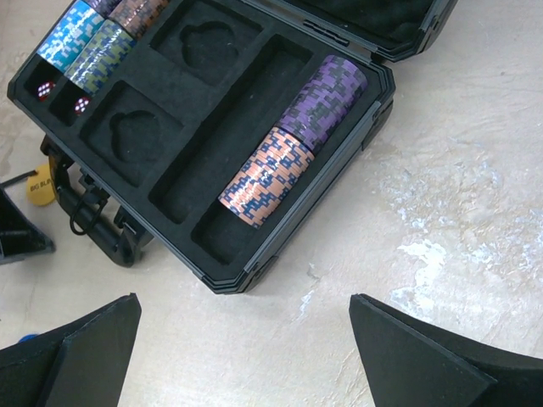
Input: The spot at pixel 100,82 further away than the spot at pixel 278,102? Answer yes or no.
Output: Yes.
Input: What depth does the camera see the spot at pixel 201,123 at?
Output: About 30.1 cm.
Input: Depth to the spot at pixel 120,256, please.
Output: About 32.4 cm.
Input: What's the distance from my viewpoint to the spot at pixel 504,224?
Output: About 28.2 cm.
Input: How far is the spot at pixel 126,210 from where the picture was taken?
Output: About 30.3 cm.
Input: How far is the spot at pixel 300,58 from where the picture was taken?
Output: About 31.3 cm.
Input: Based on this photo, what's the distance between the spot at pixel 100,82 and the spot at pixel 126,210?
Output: About 13.0 cm.
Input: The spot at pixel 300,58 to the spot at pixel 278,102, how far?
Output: About 5.3 cm.
